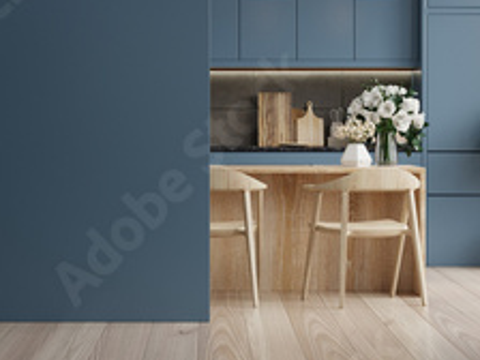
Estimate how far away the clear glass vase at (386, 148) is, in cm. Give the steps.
Opposite edges: (386, 132), (386, 166)
Actual size ≈ 20.8 cm
Size in pixels = 166 − 132 = 34 px
Focal length ≈ 1080 px
Depth = focal length × actual size ÷ size in pixels = 1080 × 20.8 ÷ 34 = 660.7 cm
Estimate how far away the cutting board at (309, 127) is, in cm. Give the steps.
Opposite edges: (309, 100), (309, 146)
Actual size ≈ 37.0 cm
Size in pixels = 146 − 100 = 46 px
Depth = focal length × actual size ÷ size in pixels = 1080 × 37.0 ÷ 46 = 868.7 cm
